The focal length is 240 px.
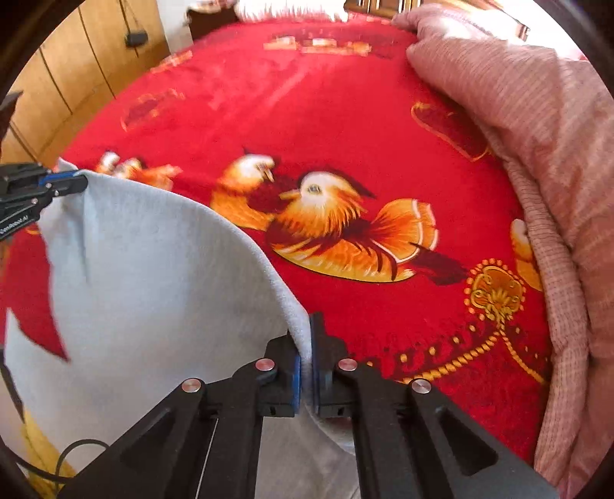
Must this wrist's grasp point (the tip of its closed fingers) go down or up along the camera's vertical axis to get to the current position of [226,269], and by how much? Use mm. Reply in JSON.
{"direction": "up", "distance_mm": 29}

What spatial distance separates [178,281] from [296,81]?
1.157 ft

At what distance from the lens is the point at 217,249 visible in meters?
0.14

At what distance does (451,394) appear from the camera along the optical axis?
0.13 m

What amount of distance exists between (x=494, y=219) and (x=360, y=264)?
17.2 centimetres

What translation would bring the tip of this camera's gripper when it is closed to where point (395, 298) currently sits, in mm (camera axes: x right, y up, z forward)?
(63, 7, 36)

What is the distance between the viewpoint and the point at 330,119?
25.6 cm

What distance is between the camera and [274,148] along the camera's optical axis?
0.23 meters

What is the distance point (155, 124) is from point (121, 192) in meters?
0.23

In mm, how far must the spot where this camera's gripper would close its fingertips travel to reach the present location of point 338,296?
43

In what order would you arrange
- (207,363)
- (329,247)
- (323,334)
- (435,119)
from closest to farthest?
(323,334) < (207,363) < (329,247) < (435,119)

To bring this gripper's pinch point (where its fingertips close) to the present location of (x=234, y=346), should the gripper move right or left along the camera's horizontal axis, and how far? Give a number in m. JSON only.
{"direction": "left", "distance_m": 0.049}

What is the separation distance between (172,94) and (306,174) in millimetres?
396

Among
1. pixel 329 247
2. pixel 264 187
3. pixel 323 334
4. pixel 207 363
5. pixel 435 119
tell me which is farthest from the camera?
pixel 435 119

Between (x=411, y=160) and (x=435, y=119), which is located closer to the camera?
(x=411, y=160)

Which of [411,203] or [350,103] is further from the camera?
[350,103]

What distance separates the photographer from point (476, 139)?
25.9 centimetres

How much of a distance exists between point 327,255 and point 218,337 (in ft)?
0.33

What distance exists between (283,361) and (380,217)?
151 mm

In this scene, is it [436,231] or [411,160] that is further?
[411,160]

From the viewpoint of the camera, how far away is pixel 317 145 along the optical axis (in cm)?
23.4

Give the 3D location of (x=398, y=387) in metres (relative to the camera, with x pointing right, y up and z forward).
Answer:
(0.031, -0.044, 0.068)

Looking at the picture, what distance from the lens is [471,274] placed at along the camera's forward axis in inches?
6.74

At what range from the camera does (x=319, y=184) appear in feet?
0.69

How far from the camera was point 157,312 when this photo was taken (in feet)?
0.51

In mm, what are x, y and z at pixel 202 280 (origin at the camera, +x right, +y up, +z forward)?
(-73, -16, 153)

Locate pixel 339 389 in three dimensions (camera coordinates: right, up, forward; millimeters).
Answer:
(11, -45, 71)
